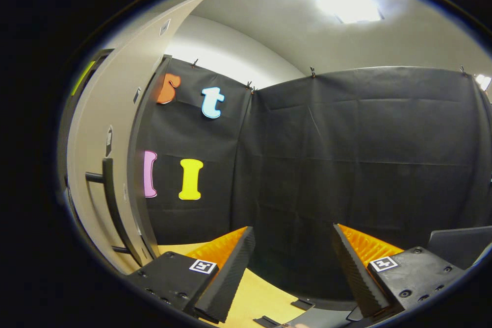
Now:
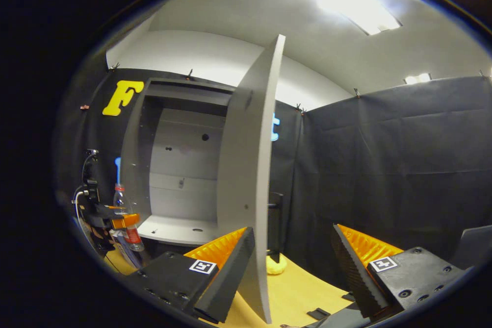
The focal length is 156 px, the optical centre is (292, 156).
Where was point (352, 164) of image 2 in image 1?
[298, 147]
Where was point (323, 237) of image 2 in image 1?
[269, 231]
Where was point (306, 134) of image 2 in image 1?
[253, 113]
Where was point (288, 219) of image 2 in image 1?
[231, 207]
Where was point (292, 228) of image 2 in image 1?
[235, 217]
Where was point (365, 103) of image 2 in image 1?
[320, 82]
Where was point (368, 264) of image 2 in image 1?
on the gripper
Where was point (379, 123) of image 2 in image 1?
[333, 104]
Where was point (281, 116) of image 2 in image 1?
[226, 93]
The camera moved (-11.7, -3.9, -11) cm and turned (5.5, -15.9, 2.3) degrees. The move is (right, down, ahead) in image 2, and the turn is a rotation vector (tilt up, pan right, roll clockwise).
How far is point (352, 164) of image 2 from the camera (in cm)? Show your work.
Match in image 1: (298, 147)
Lens distortion: small
With the camera's turn undone = (298, 147) rotated by (-5.5, 15.9, -2.3) degrees = (343, 161)
Parallax in x = 343 - 352 = -9 px, too small to triangulate
Estimated depth ≈ 103.8 cm
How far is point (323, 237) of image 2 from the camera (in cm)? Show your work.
Match in image 1: (269, 231)
Lens distortion: too large to triangulate
Estimated depth ≈ 104.3 cm
